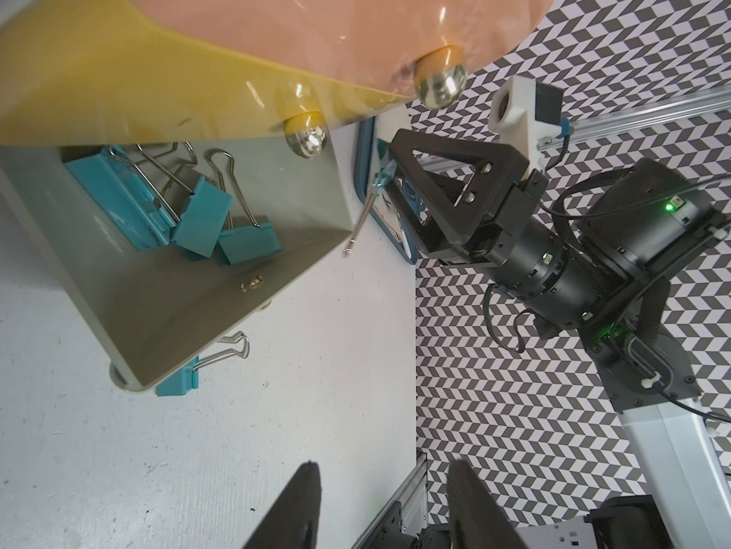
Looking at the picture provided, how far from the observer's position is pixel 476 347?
2.549ft

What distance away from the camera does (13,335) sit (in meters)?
0.159

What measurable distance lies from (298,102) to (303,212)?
0.162m

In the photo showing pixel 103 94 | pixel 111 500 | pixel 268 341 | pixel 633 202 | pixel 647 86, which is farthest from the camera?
pixel 647 86

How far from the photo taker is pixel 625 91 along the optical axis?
0.620 m

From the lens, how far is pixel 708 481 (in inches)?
9.87

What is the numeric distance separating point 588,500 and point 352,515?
54.9 centimetres

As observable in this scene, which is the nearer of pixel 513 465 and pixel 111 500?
pixel 111 500

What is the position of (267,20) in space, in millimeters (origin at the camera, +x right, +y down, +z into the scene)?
(-22, -53, 71)

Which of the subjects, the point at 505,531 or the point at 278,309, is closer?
the point at 505,531

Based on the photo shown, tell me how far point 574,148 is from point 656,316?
0.653 metres

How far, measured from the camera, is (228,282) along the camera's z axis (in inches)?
9.67

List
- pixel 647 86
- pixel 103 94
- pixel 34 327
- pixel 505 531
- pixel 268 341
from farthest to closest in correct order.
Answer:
1. pixel 647 86
2. pixel 268 341
3. pixel 34 327
4. pixel 103 94
5. pixel 505 531

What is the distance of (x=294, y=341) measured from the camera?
0.364 m

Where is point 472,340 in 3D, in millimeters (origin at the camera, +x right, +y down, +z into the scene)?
(274, 159, 781)

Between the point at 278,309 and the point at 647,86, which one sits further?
the point at 647,86

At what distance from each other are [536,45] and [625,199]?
1.418 ft

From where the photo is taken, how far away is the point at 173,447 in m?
0.228

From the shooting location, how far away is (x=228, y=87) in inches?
3.88

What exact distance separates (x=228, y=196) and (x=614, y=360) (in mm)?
328

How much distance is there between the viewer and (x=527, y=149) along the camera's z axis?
0.765 ft

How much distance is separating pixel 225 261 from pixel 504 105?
0.824 ft

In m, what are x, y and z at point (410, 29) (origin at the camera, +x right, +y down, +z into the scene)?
(0.014, -0.071, 0.099)
